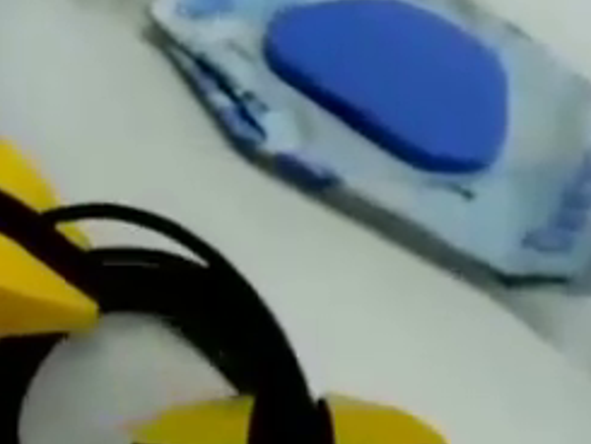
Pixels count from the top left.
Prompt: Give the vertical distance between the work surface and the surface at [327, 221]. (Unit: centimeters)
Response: 0.0 cm.

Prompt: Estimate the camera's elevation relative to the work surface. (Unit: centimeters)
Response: 13.7 cm.

